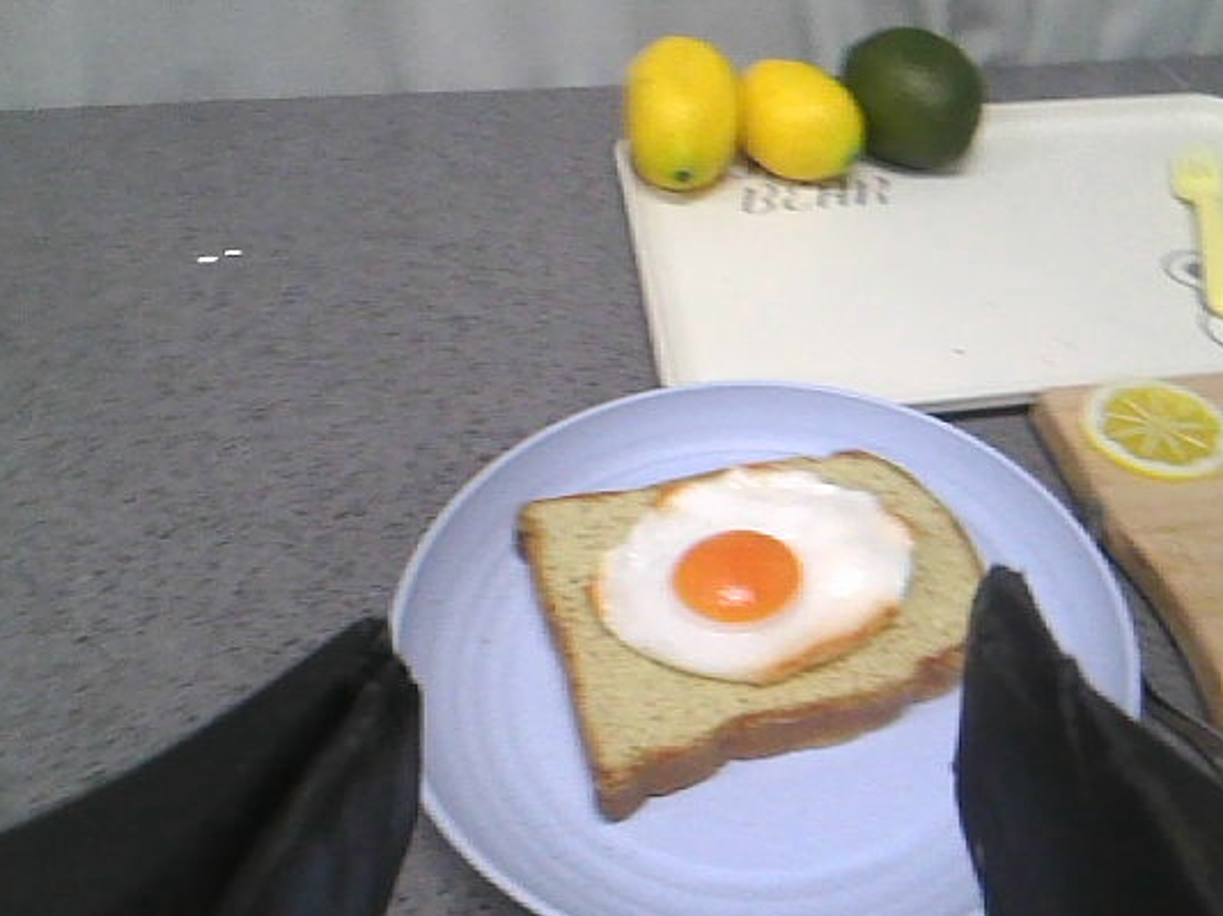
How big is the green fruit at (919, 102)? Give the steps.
Actual size ≈ 7.5 cm
Edges: (895, 29), (941, 166)
Size in the image = √((941 - 895)² + (166 - 29)²) = 145 px
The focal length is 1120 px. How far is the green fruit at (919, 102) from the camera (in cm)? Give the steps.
Depth = focal length · actual size / size in the image = 1120 · 7.5 / 145 = 57.9 cm
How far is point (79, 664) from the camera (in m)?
0.366
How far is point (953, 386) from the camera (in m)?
0.478
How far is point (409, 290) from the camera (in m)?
0.532
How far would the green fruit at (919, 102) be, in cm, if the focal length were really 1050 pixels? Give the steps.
Depth = focal length · actual size / size in the image = 1050 · 7.5 / 145 = 54.3 cm
